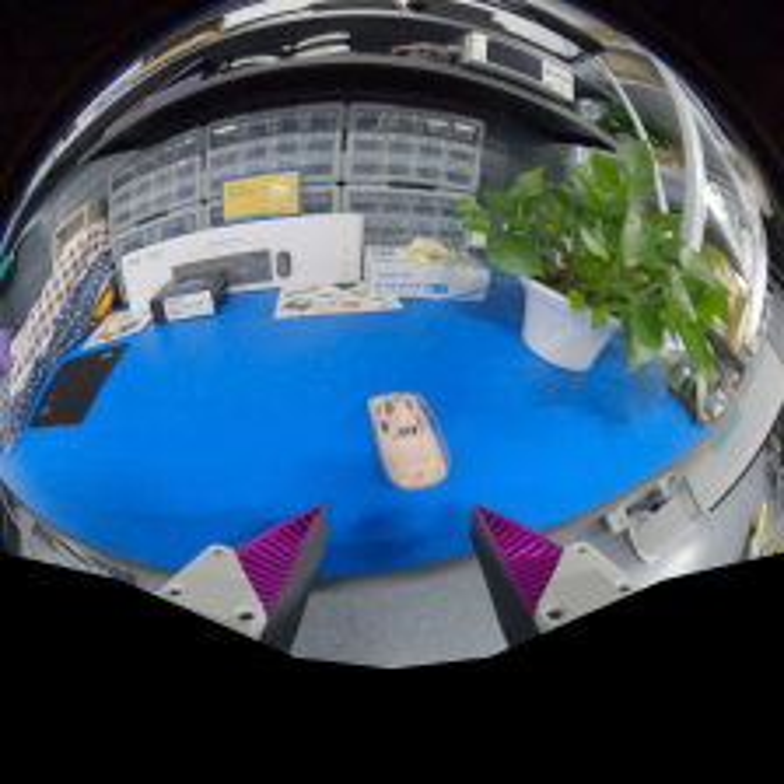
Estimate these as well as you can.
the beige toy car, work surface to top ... 1.9 centimeters
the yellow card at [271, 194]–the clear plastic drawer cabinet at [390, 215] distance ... 24.9 centimeters
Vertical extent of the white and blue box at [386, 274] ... 6.9 centimeters
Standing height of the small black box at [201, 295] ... 5.4 centimeters
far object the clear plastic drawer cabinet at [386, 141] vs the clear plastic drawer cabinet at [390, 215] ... The clear plastic drawer cabinet at [390, 215]
